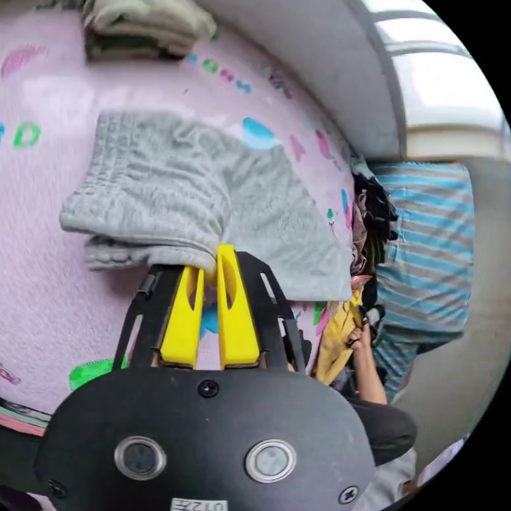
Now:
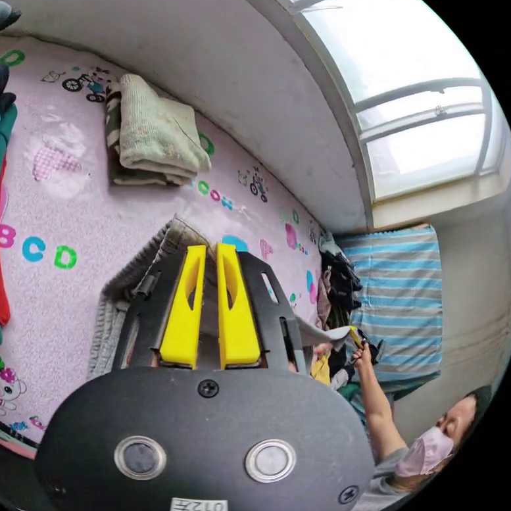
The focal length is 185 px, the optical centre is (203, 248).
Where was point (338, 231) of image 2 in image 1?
[369, 156]
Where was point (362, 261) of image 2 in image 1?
[397, 190]
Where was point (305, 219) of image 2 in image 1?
[335, 134]
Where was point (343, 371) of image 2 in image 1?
[374, 310]
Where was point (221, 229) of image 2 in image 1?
[239, 114]
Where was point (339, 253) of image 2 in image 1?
[373, 178]
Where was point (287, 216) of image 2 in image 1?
[316, 123]
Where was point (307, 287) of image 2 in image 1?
[343, 207]
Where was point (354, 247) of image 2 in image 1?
[386, 175]
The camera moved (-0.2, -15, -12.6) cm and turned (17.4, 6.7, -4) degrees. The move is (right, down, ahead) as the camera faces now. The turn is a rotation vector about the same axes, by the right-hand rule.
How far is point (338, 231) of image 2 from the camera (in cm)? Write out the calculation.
Same point in image 1: (369, 156)
Lens distortion: too large to triangulate
Depth ≈ 157.4 cm
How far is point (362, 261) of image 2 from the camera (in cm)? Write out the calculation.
Same point in image 1: (397, 190)
Lens distortion: too large to triangulate
Depth ≈ 134.8 cm
